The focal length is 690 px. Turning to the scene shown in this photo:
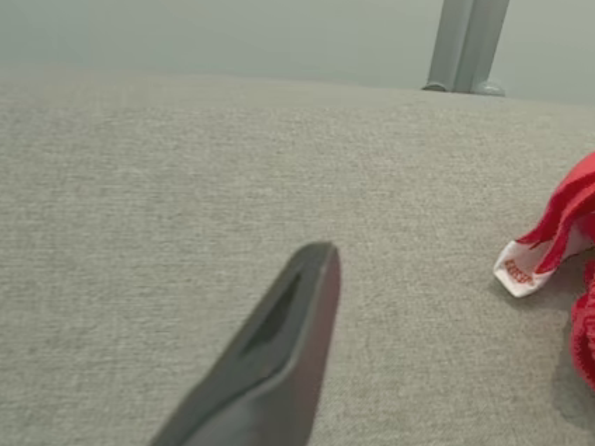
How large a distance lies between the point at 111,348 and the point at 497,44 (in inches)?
24.06

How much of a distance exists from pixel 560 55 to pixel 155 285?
629 mm

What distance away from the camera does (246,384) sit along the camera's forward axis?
0.081 metres

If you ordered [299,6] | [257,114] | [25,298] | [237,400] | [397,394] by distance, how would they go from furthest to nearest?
[299,6], [257,114], [25,298], [397,394], [237,400]

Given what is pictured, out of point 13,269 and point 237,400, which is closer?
point 237,400

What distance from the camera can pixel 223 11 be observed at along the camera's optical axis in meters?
0.672

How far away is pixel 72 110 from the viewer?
348mm

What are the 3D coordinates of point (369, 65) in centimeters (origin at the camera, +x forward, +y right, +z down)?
(71.5, 7.6, -16.6)

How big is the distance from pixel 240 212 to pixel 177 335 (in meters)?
0.070

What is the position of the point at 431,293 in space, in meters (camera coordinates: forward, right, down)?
(0.251, 0.050, 0.027)

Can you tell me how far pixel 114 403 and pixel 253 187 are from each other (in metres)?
0.119

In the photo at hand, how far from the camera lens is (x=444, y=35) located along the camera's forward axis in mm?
704

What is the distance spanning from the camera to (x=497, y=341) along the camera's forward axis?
233mm

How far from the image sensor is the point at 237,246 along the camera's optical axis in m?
0.266

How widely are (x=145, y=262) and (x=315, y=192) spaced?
80 millimetres

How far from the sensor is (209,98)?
1.231ft

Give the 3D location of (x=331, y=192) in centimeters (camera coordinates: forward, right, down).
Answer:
(30.1, 1.6, -1.3)

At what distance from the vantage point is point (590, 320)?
191 millimetres

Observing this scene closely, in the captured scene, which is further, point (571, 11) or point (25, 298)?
point (571, 11)

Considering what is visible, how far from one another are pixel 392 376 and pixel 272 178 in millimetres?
119

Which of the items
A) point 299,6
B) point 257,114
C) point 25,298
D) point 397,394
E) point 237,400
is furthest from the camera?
point 299,6

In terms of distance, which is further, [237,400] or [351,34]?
[351,34]

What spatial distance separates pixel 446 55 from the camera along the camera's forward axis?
0.718 metres
